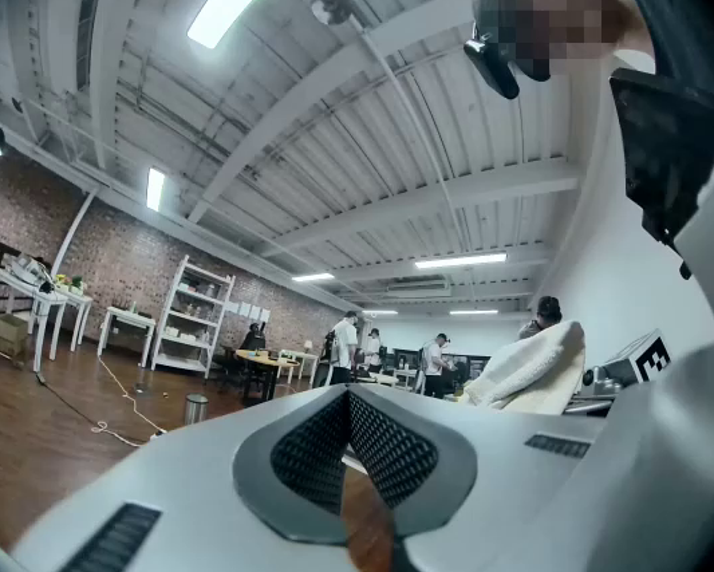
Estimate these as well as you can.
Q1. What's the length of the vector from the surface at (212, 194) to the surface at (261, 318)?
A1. Straight line: 322.8 centimetres.

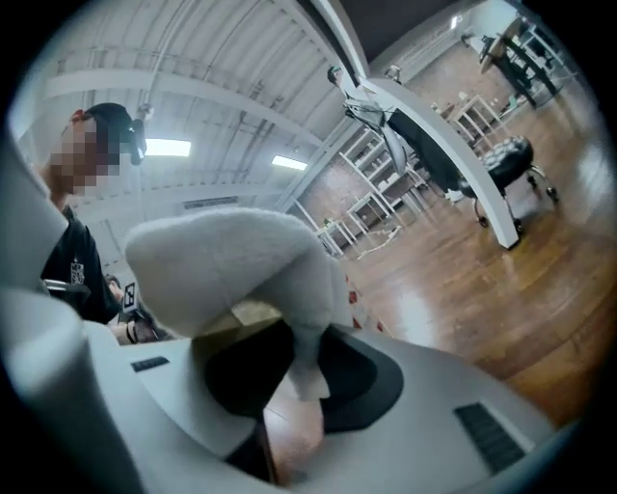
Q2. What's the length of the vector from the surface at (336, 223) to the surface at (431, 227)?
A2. Straight line: 296.8 centimetres.

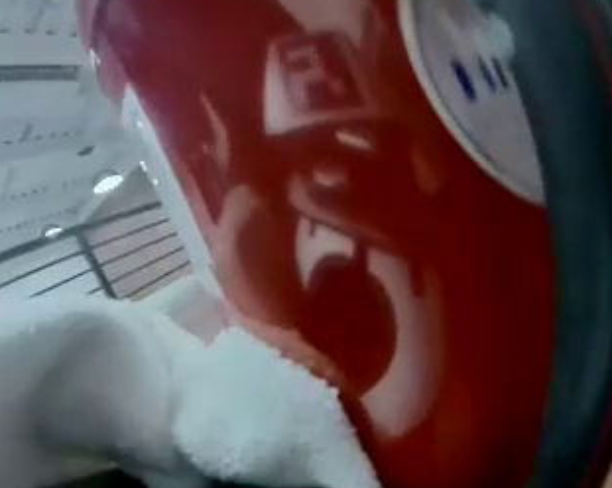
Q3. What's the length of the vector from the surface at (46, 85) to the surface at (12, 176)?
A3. Straight line: 239.9 centimetres.

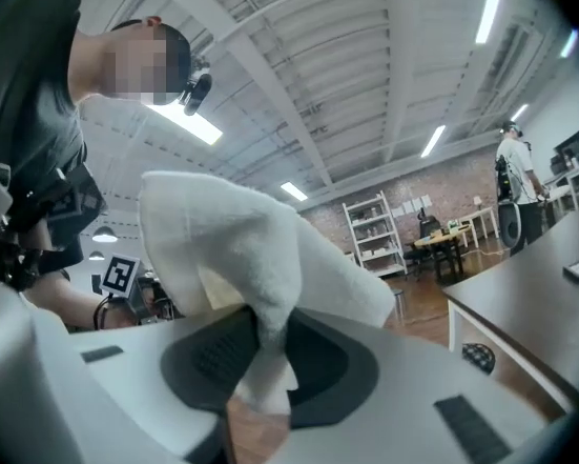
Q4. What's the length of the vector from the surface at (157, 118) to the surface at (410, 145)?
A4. Straight line: 539.6 centimetres.

